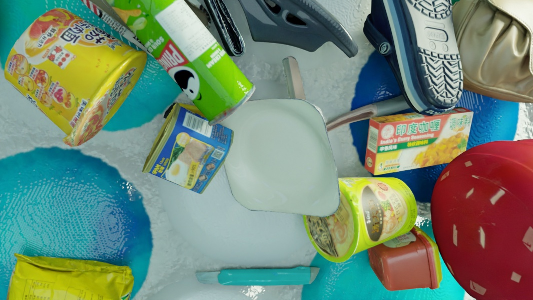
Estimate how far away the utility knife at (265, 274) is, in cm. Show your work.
Opposite edges: (197, 279), (316, 275)
Real span across the view ≈ 17.3 cm
Span in pixels = √((316 - 197)² + (279 - 275)²) = 119 px
Focal length ≈ 460 px
Depth = focal length × real span / span in pixels = 460 × 17.3 / 119 = 66.9 cm
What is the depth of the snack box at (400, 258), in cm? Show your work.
Opposite edges: (368, 257), (439, 257)
Real span across the view ≈ 10.1 cm
Span in pixels = 439 - 368 = 71 px
Depth = focal length × real span / span in pixels = 460 × 10.1 / 71 = 65.4 cm
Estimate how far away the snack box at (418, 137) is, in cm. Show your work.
Opposite edges: (366, 146), (469, 132)
Real span across the view ≈ 14.7 cm
Span in pixels = √((469 - 366)² + (146 - 132)²) = 104 px
Depth = focal length × real span / span in pixels = 460 × 14.7 / 104 = 65.0 cm
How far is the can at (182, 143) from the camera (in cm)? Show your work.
Opposite edges: (194, 106), (165, 179)
Real span across the view ≈ 10.1 cm
Span in pixels = √((194 - 165)² + (179 - 106)²) = 79 px
Depth = focal length × real span / span in pixels = 460 × 10.1 / 79 = 58.8 cm
